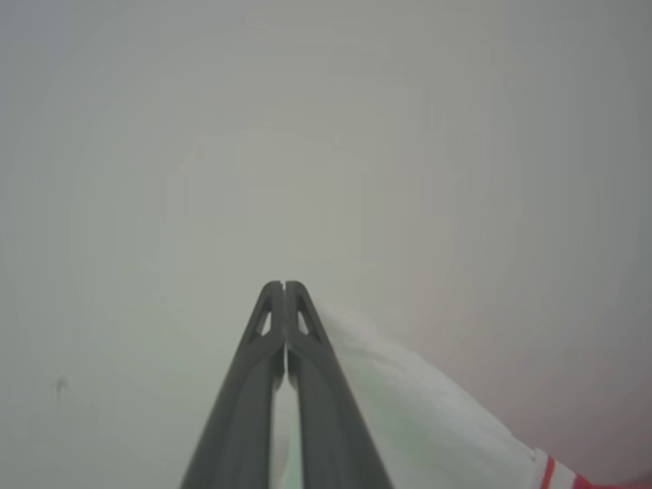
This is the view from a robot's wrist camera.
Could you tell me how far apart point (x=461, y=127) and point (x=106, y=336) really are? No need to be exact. 313 mm
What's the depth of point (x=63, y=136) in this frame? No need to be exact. 201 mm
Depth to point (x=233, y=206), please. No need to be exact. 217 mm
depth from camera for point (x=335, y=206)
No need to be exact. 251 mm
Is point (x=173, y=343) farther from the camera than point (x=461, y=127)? no
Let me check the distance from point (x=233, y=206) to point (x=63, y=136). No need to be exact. 121 mm
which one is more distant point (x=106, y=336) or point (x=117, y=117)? point (x=117, y=117)
